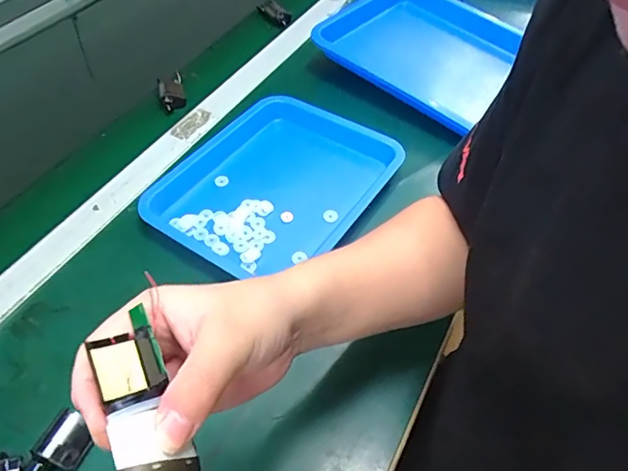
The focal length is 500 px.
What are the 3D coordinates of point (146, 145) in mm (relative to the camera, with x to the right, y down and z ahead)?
(-234, -126, 683)

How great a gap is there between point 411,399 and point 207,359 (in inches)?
10.82

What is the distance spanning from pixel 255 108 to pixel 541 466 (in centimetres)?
55.4

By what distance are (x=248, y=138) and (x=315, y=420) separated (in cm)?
37.9

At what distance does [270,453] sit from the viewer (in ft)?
1.389

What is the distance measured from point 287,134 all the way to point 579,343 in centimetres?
51.0

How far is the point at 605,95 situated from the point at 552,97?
3.0cm

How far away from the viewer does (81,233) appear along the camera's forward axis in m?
0.567

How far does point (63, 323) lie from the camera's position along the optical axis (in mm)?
490

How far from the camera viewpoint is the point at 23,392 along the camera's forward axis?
1.446 feet

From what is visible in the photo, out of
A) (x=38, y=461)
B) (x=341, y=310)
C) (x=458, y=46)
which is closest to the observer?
(x=341, y=310)

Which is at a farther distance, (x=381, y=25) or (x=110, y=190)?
(x=381, y=25)

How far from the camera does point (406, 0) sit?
831mm

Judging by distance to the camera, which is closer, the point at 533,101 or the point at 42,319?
the point at 533,101

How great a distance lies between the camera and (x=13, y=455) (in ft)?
1.331

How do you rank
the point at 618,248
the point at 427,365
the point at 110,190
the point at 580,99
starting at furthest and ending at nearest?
1. the point at 110,190
2. the point at 427,365
3. the point at 580,99
4. the point at 618,248

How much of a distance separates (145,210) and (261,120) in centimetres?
21.6

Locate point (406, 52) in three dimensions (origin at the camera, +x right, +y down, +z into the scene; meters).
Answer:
(0.147, -0.294, 0.804)

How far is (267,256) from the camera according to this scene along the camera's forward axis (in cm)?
55.4

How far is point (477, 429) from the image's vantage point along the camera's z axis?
0.357 metres

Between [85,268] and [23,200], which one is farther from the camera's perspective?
[23,200]

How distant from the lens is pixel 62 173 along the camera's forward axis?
63.1cm

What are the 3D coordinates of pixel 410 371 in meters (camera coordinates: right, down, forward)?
(0.090, 0.129, 0.473)
